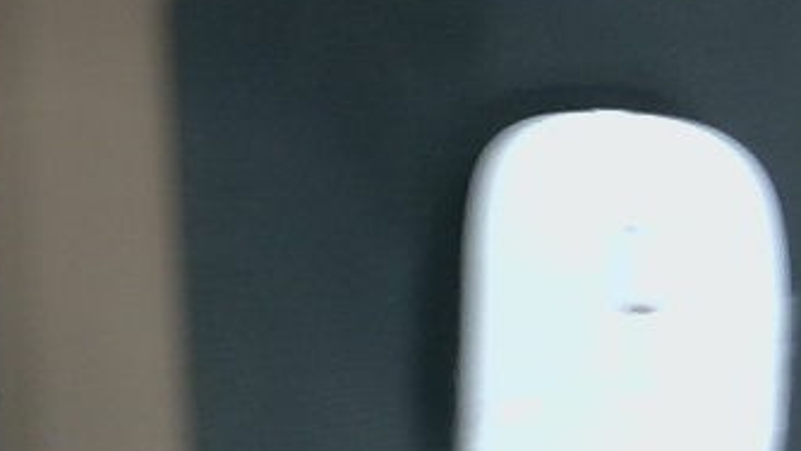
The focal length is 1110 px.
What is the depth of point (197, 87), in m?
0.24
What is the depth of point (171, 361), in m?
0.26
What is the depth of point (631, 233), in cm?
24.3
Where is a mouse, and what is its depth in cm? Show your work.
Pixel: (564, 231)
Edges: (456, 377), (787, 387)
Size in the image = √((787 - 456)² + (387 - 377)²) = 331 px
Physical size ≈ 7.5 cm
Depth = focal length · physical size / size in the image = 1110 · 7.5 / 331 = 25.2 cm
